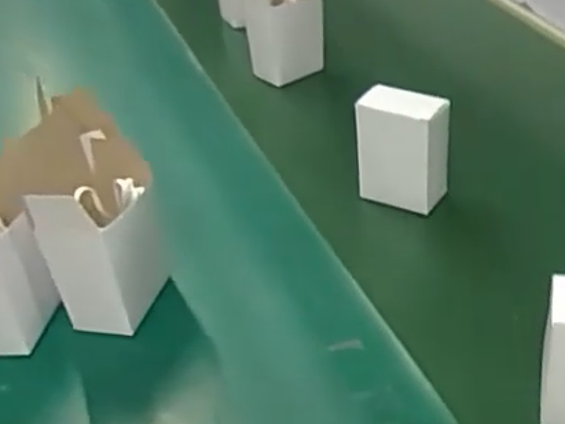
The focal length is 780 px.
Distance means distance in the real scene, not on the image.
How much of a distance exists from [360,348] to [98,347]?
17.7 centimetres

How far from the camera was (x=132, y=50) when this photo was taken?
1.18 m

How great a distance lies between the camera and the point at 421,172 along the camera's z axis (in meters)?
0.63

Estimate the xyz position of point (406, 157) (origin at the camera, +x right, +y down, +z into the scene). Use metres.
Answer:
(0.102, -0.045, 0.630)

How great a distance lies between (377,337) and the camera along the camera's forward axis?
1.717 ft

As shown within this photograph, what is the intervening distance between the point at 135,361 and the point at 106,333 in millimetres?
29

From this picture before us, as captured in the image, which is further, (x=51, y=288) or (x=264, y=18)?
(x=264, y=18)

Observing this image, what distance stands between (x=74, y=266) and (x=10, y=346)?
0.07m

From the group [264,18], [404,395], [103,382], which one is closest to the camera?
[404,395]

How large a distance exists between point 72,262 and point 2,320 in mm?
61

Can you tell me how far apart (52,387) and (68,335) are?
0.04m

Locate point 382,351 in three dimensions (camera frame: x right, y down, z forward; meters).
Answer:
(0.067, 0.092, 0.511)

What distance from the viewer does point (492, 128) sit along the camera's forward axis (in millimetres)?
957

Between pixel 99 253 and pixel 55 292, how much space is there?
0.05m

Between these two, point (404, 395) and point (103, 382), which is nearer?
point (404, 395)

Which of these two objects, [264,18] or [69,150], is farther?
[264,18]

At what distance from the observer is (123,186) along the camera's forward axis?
539 millimetres

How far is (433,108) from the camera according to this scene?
0.61 metres

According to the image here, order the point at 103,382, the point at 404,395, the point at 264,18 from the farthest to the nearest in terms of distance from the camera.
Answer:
the point at 264,18 → the point at 103,382 → the point at 404,395

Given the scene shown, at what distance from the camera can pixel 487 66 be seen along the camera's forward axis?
955mm

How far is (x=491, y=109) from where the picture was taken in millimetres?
953

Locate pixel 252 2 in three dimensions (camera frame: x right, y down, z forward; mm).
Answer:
(-31, -244, 934)

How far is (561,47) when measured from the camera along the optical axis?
884 mm
